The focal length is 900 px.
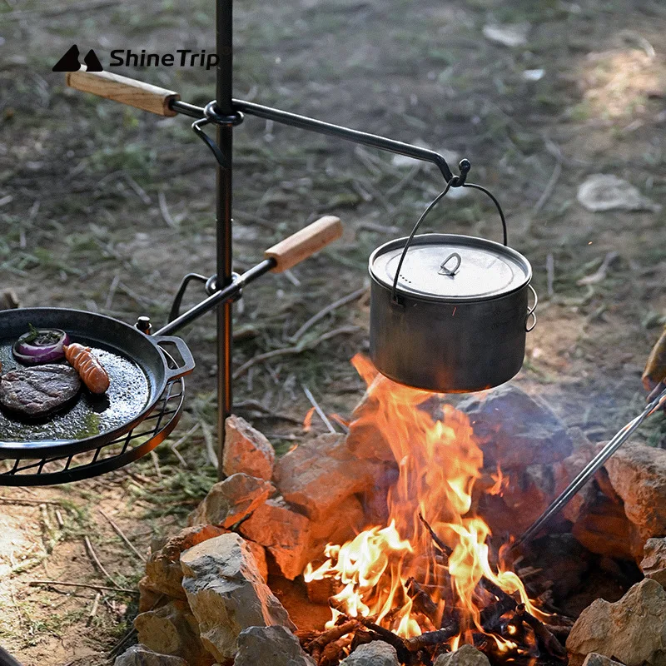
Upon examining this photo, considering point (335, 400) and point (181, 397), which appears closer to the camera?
point (181, 397)

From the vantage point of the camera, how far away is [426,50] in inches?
306

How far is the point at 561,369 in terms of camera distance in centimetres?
428

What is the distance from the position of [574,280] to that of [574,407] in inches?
46.6

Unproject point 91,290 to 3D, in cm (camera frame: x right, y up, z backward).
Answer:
(-128, 22, -476)

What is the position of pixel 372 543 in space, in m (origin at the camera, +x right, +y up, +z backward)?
(0.13, -0.69, -2.94)

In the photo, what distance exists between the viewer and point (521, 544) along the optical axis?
296 cm

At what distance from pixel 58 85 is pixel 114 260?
8.13 ft

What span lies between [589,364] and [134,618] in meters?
2.48

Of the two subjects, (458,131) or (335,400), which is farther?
(458,131)

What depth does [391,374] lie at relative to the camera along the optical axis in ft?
8.16

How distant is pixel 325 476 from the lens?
9.95ft

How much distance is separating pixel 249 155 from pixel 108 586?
3.78 meters

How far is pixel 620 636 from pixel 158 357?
141 centimetres

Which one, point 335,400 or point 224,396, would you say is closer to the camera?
point 224,396

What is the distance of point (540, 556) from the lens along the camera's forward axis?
9.85 feet

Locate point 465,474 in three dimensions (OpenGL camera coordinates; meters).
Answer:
(0.44, -0.47, -3.00)

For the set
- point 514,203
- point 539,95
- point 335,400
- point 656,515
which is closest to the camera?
point 656,515

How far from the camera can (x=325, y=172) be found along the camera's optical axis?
601 centimetres

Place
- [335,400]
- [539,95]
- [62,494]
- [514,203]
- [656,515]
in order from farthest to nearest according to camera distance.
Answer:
1. [539,95]
2. [514,203]
3. [335,400]
4. [62,494]
5. [656,515]

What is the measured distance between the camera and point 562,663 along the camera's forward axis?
101 inches

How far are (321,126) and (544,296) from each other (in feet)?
8.43

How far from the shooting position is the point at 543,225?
5477mm
